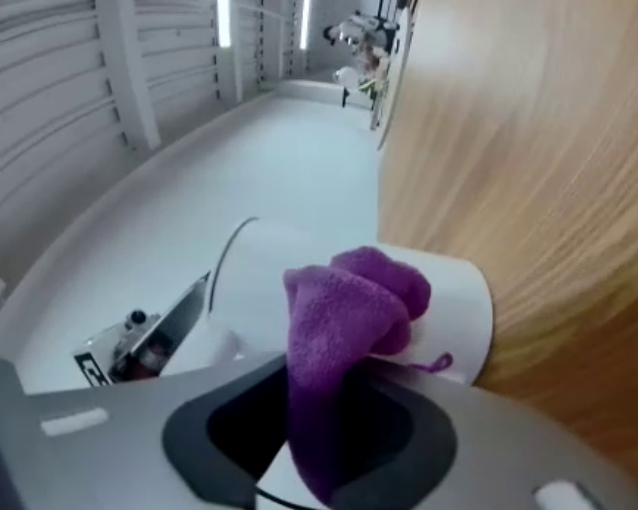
Query: Range to the surface at (309, 438)? Use centimeters.
Result: Approximately 7.5 cm.
Query: Range to the cloth seen at (340, 310)? Use centimeters.
Result: Approximately 7.2 cm.
Query: Range to the surface at (274, 374)? Use centimeters.
Result: Approximately 6.8 cm.
Query: Range to the surface at (380, 325)? Use centimeters.
Result: Approximately 7.3 cm.
Query: Range to the surface at (378, 265)? Use centimeters.
Result: Approximately 8.6 cm.
